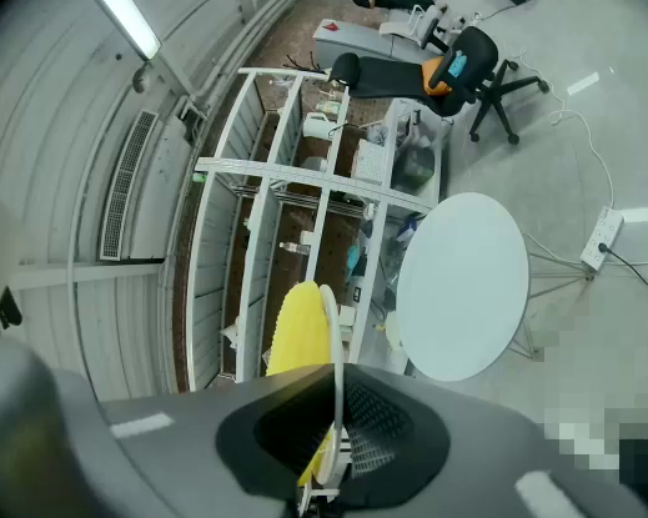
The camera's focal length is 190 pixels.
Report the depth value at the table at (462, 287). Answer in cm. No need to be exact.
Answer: 38 cm
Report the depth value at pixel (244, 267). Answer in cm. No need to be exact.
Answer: 183 cm
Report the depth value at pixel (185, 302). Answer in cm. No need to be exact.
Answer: 182 cm
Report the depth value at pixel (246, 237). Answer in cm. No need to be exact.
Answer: 134 cm
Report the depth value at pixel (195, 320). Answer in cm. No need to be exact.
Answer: 128 cm
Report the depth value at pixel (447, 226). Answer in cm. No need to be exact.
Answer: 46 cm
